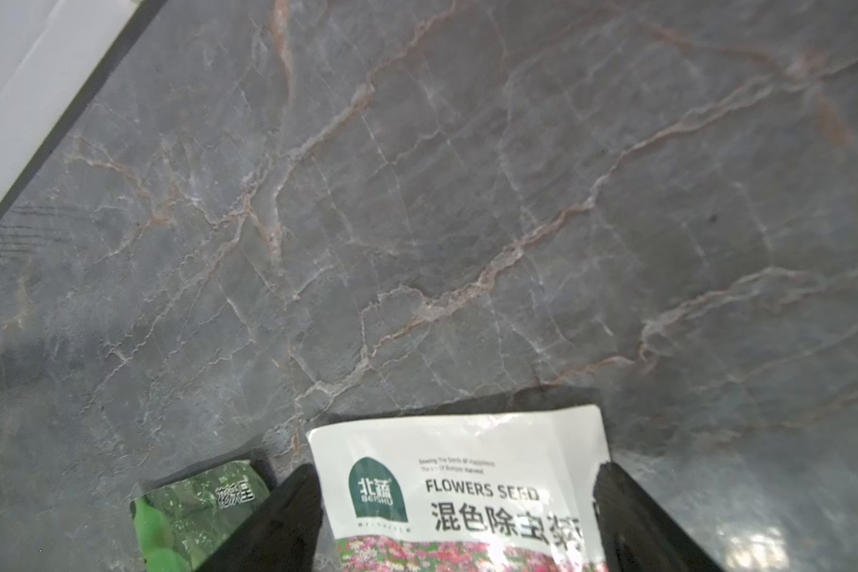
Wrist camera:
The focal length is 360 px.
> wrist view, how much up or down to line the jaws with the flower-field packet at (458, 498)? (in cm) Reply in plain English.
Looks like 2.9 centimeters down.
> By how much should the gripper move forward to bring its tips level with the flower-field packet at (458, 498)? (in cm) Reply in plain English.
I'd say 1.5 centimeters.
